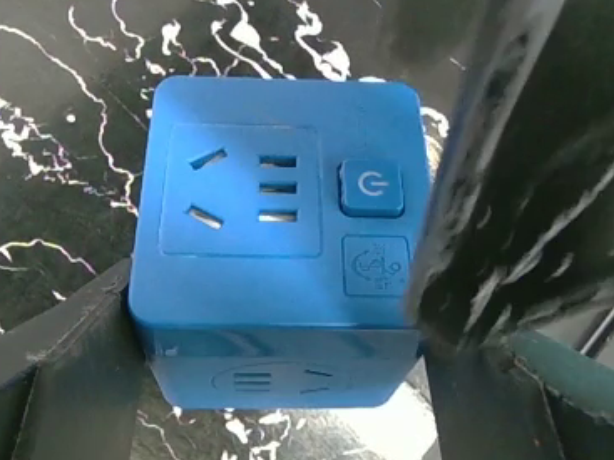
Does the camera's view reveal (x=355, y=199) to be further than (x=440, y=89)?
No

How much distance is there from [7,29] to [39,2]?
26mm

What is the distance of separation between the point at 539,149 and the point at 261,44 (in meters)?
0.366

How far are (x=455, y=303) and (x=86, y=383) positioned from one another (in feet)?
0.185

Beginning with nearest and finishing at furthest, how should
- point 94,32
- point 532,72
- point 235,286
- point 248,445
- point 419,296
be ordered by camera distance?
point 532,72
point 419,296
point 235,286
point 248,445
point 94,32

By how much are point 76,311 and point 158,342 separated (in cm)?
1.6

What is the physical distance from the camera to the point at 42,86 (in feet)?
1.291

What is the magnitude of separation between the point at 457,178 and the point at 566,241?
0.017 m

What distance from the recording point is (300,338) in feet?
0.396

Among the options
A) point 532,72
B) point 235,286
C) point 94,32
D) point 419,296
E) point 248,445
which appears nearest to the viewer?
point 532,72

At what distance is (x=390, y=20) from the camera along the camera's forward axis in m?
0.155

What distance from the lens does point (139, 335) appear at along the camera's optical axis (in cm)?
12.1

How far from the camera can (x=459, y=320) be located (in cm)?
9.4

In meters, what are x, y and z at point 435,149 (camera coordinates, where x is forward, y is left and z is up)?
(0.413, -0.082, 0.051)

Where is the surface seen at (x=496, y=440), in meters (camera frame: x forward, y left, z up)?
(0.099, -0.028, -0.032)

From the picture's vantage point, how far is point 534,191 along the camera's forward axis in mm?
76

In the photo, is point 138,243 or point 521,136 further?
point 138,243

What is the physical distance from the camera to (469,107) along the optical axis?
0.071m

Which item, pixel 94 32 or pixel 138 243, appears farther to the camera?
pixel 94 32

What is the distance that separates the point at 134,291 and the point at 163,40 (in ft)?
1.068

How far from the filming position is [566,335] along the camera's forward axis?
0.407 meters

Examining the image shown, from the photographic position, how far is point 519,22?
0.196 ft

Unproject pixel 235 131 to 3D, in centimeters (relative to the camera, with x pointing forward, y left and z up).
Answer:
(13.5, 1.5, 2.1)
